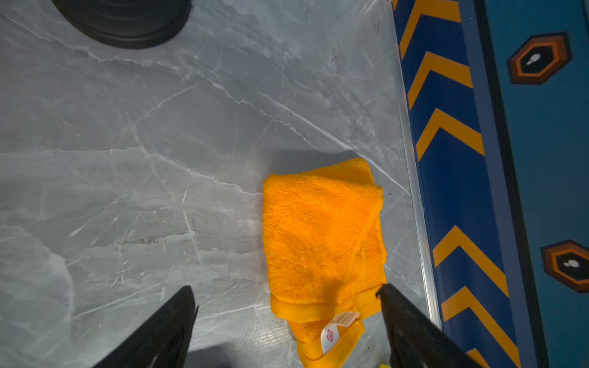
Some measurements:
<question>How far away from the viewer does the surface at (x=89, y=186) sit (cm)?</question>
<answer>17.8 centimeters</answer>
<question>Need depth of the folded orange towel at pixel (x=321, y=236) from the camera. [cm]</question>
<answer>21.3 centimeters</answer>
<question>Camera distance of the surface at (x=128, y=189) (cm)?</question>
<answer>18.7 centimeters</answer>
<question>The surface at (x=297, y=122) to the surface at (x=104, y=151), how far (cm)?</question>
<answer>18.8 centimeters</answer>
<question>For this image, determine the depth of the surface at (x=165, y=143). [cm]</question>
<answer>19.9 centimeters</answer>
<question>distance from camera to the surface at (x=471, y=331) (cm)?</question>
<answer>30.0 centimeters</answer>
